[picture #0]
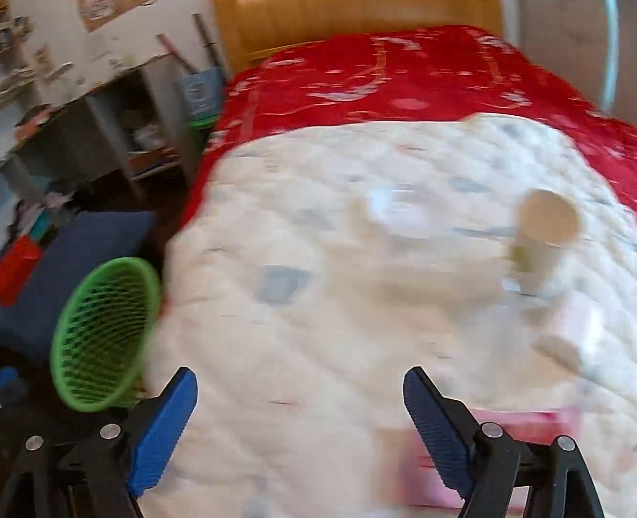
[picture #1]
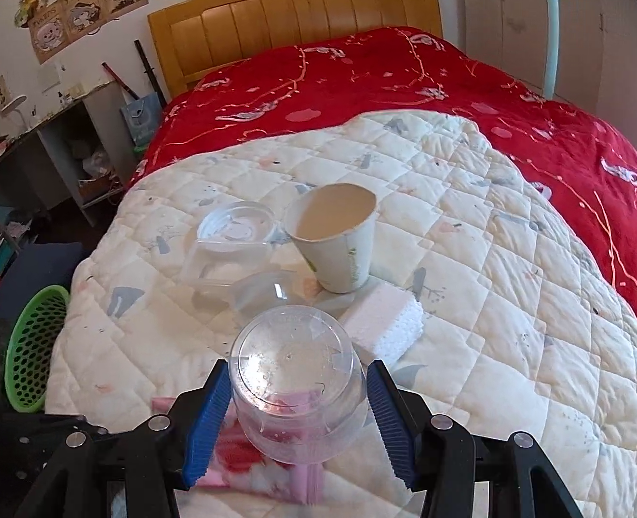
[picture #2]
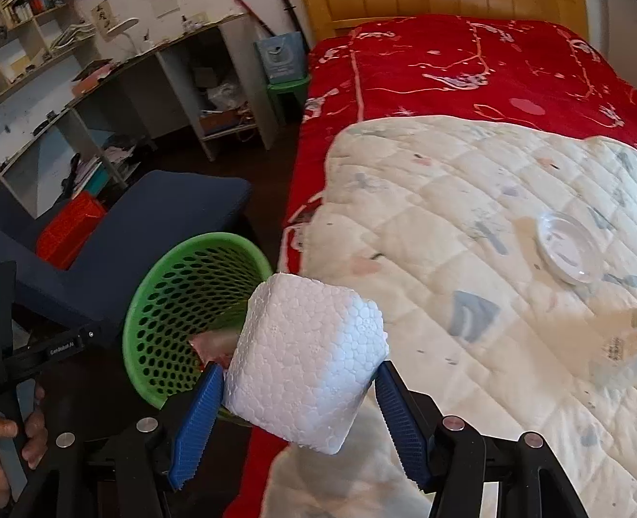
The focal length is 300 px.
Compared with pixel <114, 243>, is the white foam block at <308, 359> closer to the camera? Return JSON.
{"estimate": true}
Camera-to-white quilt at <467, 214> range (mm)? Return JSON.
{"estimate_mm": 278}
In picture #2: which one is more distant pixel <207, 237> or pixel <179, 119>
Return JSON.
{"estimate": "pixel <179, 119>"}
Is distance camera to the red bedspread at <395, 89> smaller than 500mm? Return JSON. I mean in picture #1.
{"estimate": false}
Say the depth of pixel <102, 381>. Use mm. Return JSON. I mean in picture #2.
{"estimate_mm": 851}
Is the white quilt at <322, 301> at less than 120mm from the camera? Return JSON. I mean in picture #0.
{"estimate": false}
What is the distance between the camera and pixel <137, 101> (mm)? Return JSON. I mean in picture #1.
{"estimate_mm": 1340}
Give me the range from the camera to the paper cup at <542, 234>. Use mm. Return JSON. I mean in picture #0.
{"estimate_mm": 198}
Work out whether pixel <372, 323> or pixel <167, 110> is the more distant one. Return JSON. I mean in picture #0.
{"estimate": "pixel <167, 110>"}
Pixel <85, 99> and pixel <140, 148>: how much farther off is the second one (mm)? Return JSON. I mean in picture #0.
{"estimate_mm": 390}
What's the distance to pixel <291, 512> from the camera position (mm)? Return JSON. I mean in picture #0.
{"estimate_mm": 130}
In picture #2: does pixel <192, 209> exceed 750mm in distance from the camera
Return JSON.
{"estimate": false}
